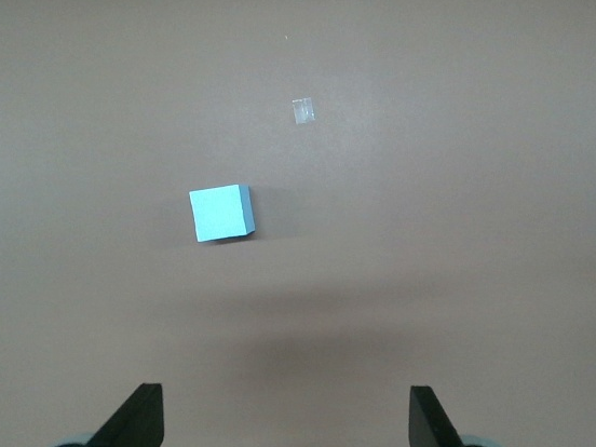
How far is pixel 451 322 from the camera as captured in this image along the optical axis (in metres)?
0.548

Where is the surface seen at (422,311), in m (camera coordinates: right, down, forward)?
(0.167, 0.118, 0.549)

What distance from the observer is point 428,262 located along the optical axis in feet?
1.787

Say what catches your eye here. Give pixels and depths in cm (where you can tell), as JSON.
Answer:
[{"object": "small clear tape scrap", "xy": [303, 109]}, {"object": "blue block", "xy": [222, 211], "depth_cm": 50.1}]

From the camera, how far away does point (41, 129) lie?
0.559 meters

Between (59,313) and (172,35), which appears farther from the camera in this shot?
(59,313)

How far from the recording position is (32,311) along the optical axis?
577 millimetres

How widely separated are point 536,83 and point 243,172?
390 mm

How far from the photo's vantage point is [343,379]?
561 millimetres

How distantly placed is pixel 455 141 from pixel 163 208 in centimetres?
38.9

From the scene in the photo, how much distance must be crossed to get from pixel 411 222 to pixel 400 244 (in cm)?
3.2

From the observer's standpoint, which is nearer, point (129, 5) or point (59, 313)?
point (129, 5)

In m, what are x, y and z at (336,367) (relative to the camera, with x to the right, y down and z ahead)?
(0.052, 0.196, 0.561)

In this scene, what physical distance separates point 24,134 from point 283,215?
355mm

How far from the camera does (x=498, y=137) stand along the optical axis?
1.735 feet

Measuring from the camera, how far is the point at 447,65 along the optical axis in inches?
20.70

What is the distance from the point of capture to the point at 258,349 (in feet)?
1.853
